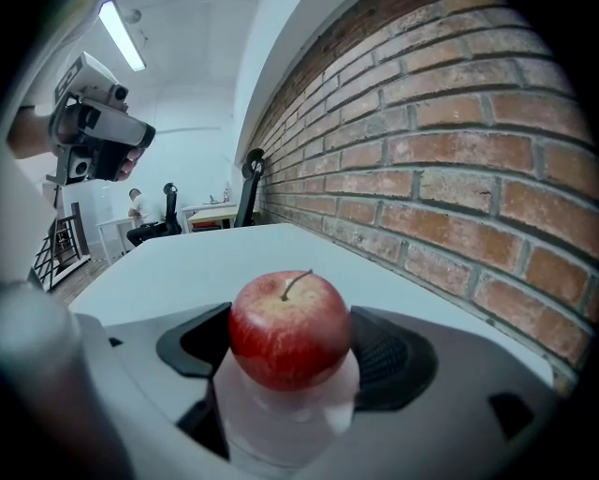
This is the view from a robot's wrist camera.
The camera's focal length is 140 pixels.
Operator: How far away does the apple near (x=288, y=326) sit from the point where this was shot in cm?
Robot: 5.6 centimetres
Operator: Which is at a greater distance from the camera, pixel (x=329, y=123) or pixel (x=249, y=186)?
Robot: pixel (x=249, y=186)
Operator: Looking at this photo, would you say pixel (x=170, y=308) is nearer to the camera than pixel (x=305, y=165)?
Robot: yes
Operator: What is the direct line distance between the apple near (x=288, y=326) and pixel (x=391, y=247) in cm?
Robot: 25.9 centimetres
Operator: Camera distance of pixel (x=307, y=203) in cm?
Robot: 49.5 centimetres
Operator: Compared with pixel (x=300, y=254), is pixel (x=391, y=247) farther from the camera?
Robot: no
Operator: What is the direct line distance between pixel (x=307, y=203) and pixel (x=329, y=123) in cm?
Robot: 26.6 centimetres
